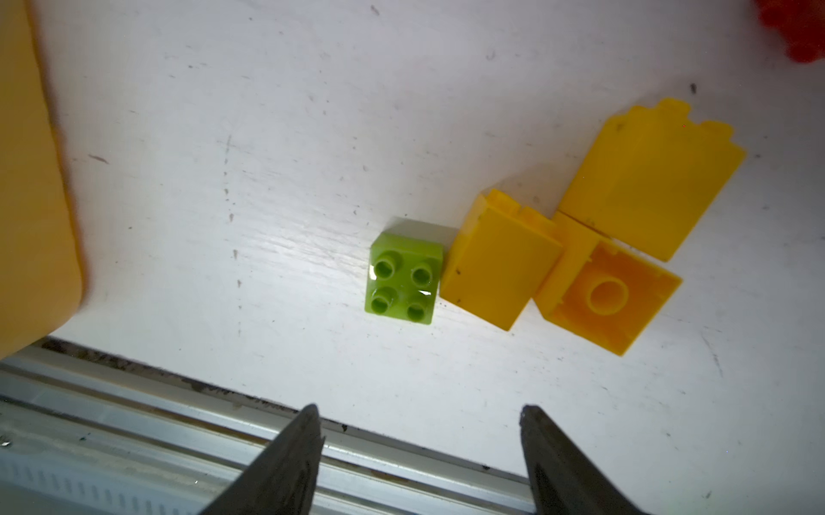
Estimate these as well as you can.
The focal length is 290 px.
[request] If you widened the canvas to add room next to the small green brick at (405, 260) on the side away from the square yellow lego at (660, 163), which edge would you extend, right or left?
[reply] left
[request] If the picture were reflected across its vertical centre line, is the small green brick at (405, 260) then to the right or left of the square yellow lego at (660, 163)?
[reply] right
